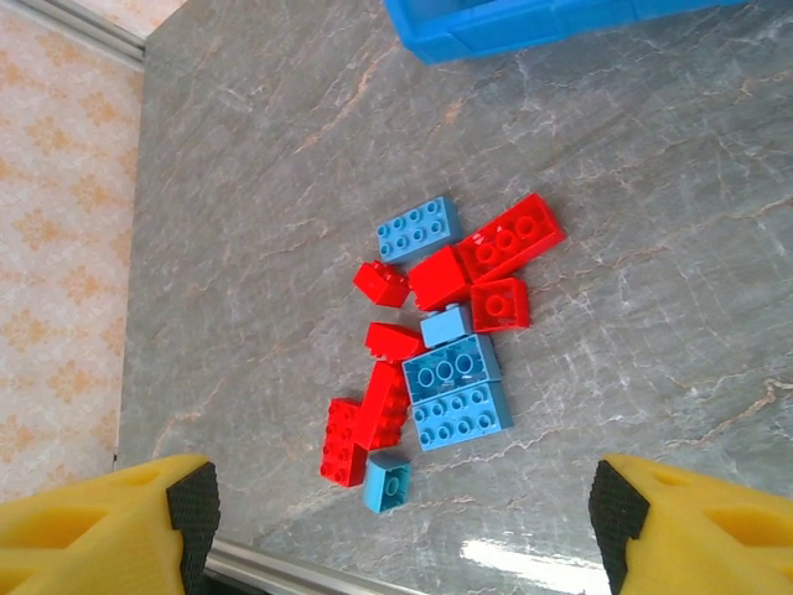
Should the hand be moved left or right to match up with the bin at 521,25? Right.
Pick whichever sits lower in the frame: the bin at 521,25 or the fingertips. The fingertips.
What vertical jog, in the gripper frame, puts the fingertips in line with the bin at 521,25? 92 mm up.
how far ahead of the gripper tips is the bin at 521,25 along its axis 277 mm.
